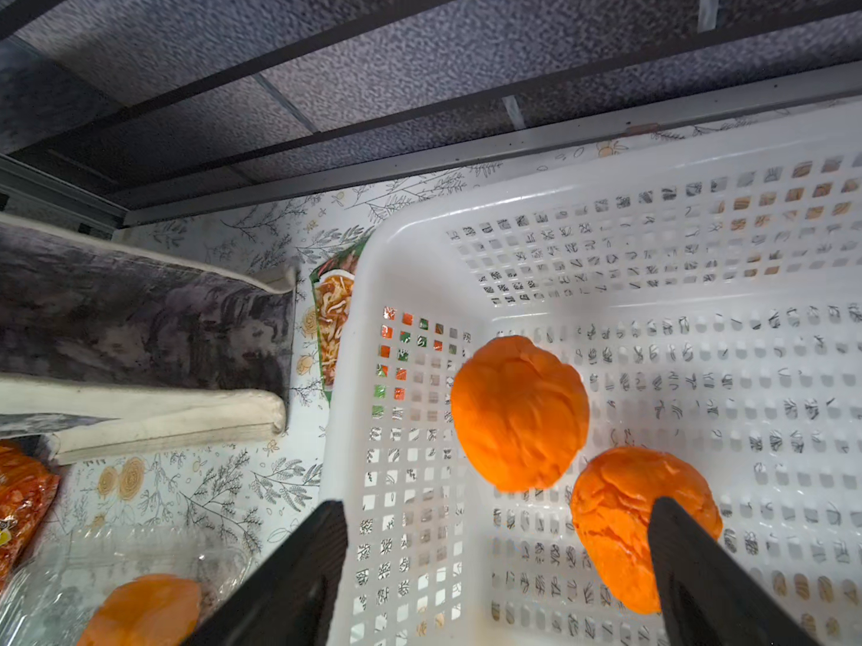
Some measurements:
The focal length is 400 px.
the white basket at (656,159) distance from viewpoint:
18.2 centimetres.
the white basket at (656,159) horizontal offset from tool tip:
7.4 centimetres to the right.
Wrist image vertical direction from the gripper's centerline for the white basket at (656,159):
Up.
